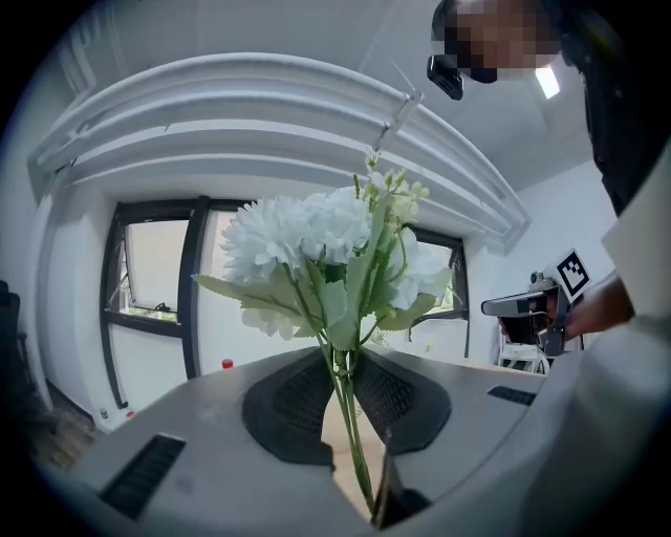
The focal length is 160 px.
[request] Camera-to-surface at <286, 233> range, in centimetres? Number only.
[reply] 8.5
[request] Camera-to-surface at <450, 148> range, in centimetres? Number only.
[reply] 68.7
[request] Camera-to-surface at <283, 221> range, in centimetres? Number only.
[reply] 8.5
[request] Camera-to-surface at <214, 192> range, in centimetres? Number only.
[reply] 77.0
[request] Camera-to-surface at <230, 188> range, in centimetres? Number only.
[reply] 76.4
